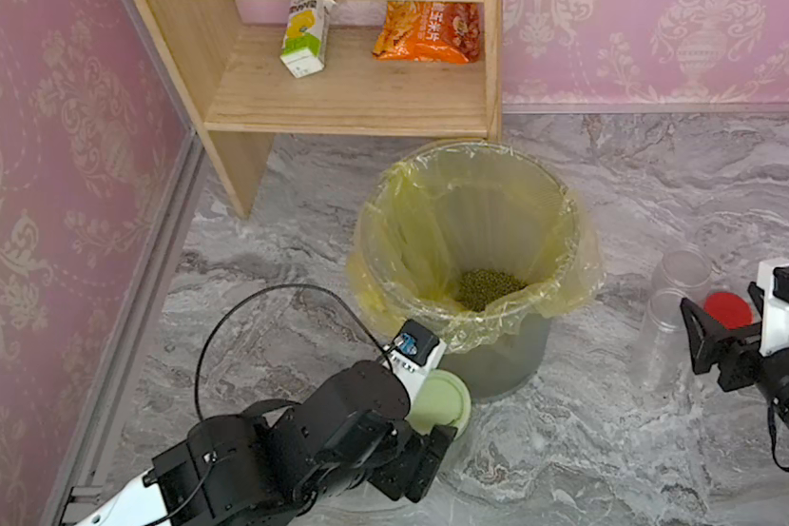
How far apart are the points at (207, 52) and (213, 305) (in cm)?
35.1
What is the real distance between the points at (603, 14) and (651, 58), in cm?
13.2
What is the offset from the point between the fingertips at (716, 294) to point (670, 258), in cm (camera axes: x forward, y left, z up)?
10.8, 2.5, 2.8
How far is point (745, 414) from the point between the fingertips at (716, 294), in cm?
20.6
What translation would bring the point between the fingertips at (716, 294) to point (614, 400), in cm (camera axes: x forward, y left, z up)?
11.0, 9.6, -15.5
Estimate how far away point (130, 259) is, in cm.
108.4
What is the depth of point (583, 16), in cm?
111.1
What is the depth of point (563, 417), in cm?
89.1
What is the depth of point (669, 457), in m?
0.857
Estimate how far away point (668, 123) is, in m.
1.217
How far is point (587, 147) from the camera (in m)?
1.178
